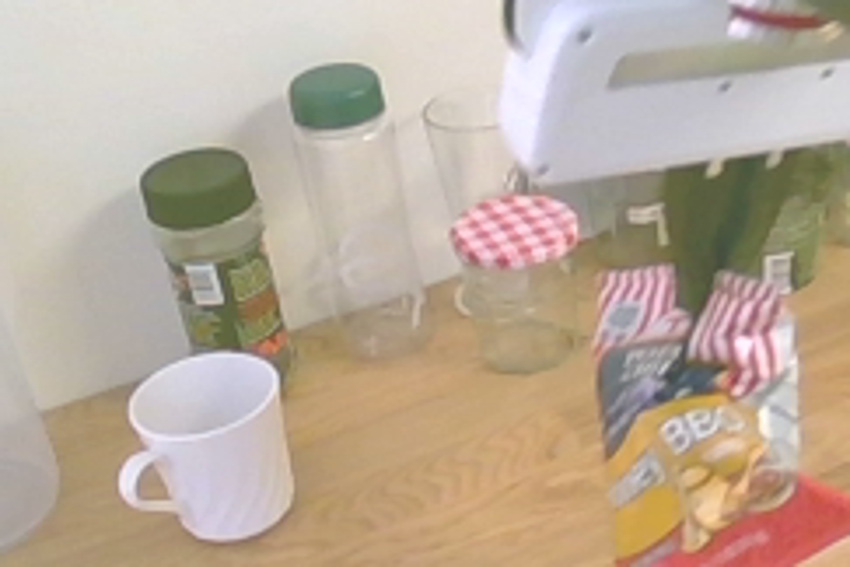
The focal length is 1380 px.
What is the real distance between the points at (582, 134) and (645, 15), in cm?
5.0
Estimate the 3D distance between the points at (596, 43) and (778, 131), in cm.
9.7
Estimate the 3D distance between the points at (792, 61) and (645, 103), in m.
0.063
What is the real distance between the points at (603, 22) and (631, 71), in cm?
2.7
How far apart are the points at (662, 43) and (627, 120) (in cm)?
3.2
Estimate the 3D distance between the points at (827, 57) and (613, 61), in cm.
9.2
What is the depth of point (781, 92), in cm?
53.5
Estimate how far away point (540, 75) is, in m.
0.488
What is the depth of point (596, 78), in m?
0.496
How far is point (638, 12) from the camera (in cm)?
48.3
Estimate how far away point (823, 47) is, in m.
0.531
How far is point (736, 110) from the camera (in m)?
0.532
